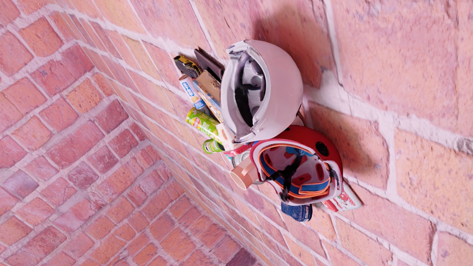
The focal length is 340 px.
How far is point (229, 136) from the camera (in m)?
1.14
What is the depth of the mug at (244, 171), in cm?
114.8
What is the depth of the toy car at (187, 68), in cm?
118.4
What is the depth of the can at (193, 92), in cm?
128.9
